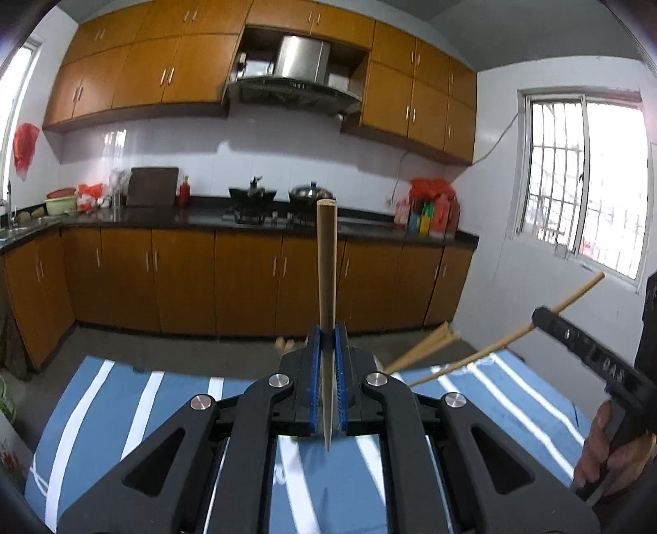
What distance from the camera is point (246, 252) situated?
1.356 metres

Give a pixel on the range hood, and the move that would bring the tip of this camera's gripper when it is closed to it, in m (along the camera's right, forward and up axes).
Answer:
(302, 58), offset (-0.172, 1.132, 1.420)

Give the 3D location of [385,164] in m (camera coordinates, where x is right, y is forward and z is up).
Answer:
(0.494, 2.016, 0.879)

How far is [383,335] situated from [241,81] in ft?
6.618

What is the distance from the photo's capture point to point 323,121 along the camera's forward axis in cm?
175.8

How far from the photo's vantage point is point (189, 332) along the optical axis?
1.399 metres

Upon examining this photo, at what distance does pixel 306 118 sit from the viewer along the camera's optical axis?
1.712m

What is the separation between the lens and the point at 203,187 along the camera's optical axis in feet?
5.418

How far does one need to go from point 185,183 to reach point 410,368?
6.594 ft

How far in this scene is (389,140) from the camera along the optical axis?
1.781 meters

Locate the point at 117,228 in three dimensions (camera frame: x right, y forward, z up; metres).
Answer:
(-1.189, 1.052, 0.216)

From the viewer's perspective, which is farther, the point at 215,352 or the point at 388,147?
the point at 388,147

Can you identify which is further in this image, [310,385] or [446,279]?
[446,279]

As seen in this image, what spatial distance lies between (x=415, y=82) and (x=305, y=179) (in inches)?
46.61

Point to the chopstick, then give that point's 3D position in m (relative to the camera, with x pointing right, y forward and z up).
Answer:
(327,263), at (0.000, 0.097, 0.001)

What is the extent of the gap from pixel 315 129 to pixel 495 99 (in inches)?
63.56

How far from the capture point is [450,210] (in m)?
1.921

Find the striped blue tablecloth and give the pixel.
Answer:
(123, 403)

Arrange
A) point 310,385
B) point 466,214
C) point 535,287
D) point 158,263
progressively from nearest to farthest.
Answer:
point 310,385 < point 158,263 < point 535,287 < point 466,214

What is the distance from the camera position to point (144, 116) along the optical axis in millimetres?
1242
